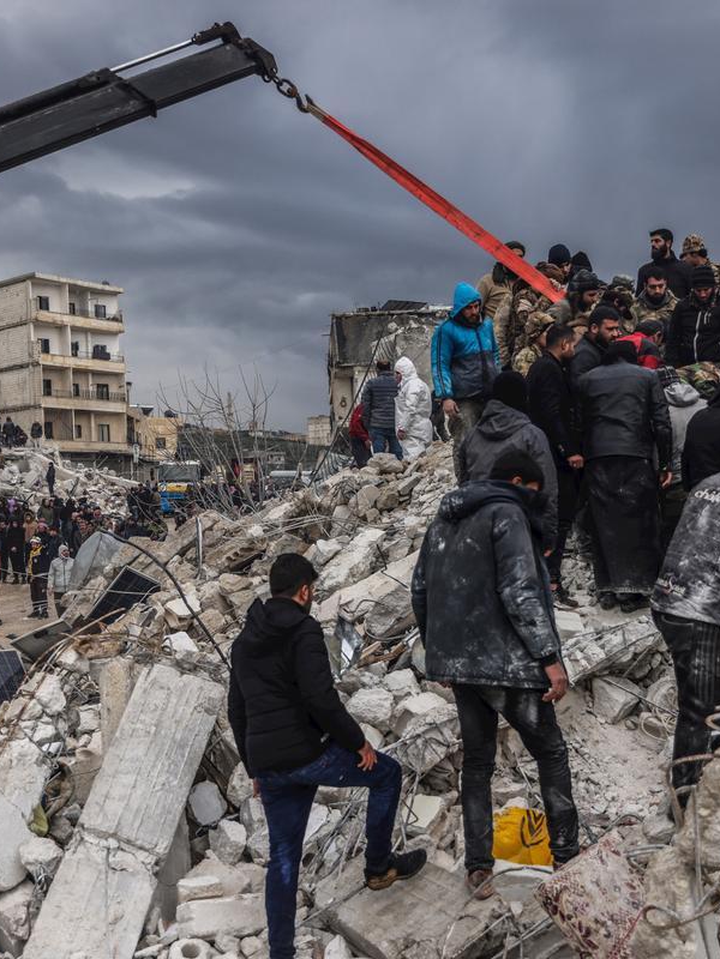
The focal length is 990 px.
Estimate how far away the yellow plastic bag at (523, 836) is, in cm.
418.8
